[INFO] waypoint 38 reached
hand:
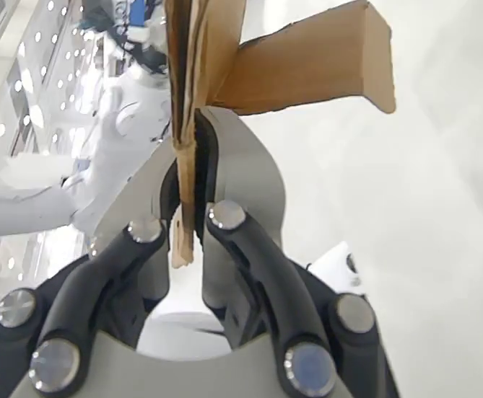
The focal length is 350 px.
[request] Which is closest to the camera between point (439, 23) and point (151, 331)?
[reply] point (439, 23)
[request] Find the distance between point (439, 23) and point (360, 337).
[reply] about 29.1 centimetres
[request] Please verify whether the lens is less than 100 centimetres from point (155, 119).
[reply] yes
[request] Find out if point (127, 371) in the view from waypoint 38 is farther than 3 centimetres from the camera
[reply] yes
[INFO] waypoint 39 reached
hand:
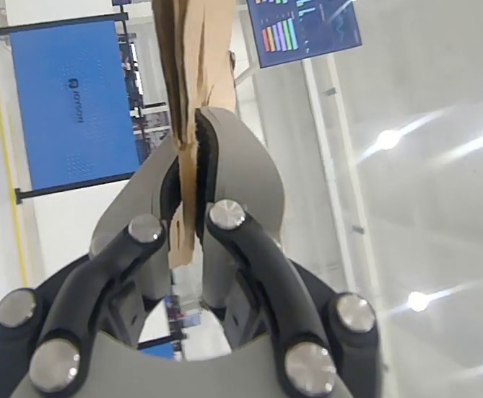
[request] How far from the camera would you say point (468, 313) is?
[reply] about 439.9 centimetres
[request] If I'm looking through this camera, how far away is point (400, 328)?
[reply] about 501.9 centimetres
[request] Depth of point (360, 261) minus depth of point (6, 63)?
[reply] about 222.2 centimetres
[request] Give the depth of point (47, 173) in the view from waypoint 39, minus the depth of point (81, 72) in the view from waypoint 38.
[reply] -290.7 centimetres
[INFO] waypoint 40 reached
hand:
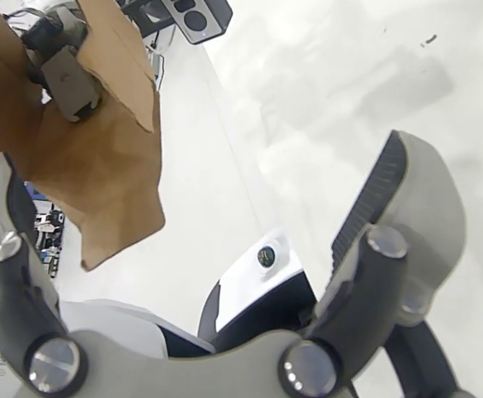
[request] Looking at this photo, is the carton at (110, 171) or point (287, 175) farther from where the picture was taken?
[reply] point (287, 175)
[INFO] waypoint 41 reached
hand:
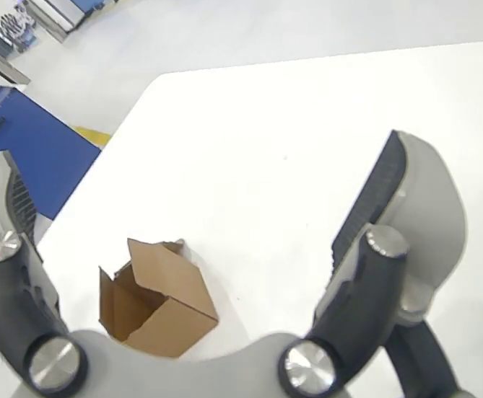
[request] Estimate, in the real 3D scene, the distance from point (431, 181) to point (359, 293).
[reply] about 3.2 centimetres
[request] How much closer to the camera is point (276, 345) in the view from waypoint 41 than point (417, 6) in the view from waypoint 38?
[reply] 22.9 centimetres
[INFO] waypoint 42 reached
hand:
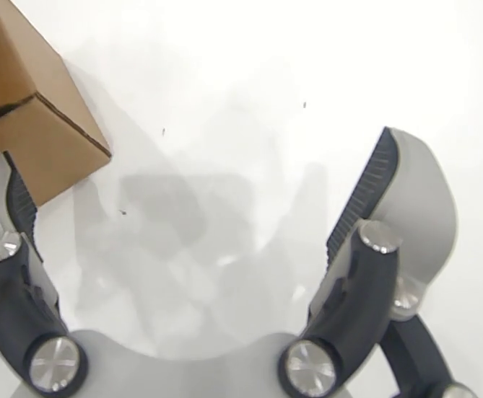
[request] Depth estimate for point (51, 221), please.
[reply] about 17.0 centimetres
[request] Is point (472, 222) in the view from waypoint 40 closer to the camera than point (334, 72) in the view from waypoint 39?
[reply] yes
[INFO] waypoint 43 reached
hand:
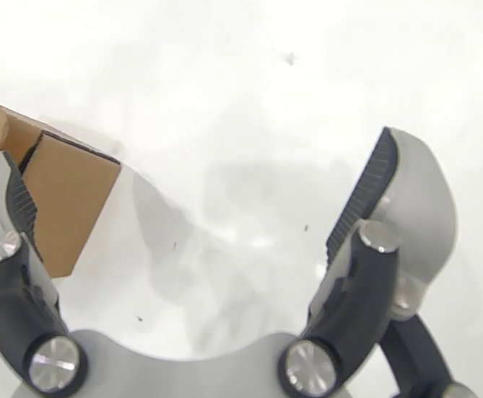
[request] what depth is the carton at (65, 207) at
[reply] about 18.9 centimetres
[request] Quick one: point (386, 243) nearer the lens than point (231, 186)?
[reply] yes
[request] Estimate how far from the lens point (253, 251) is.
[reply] about 21.2 centimetres
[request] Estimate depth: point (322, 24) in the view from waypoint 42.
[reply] about 19.9 centimetres
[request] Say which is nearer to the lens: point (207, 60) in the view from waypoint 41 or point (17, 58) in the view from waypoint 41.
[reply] point (207, 60) in the view from waypoint 41
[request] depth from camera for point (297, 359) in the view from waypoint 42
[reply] about 6.4 centimetres
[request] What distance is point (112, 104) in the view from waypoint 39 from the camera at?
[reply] about 288.8 centimetres
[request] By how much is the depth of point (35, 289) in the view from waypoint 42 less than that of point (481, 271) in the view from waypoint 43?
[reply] 12.1 centimetres
